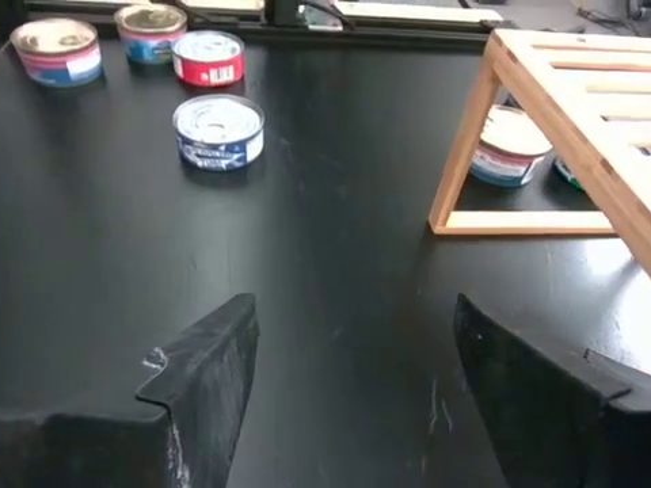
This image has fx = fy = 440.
Who's closer to the camera, the surface at (430, 176) or the surface at (217, 222)? the surface at (217, 222)
I'd like the distance from the camera to the surface at (586, 225). (in cm) 40.4 centimetres
Tell me the distance between the camera and the surface at (543, 319). (in cm) 33.5 centimetres
what depth is the surface at (134, 195) at
(in cm) 38.6 centimetres
Camera-to-surface at (311, 370) range? (in cm) 28.9 centimetres
Range to the surface at (377, 221)? (in cm) 39.1 centimetres
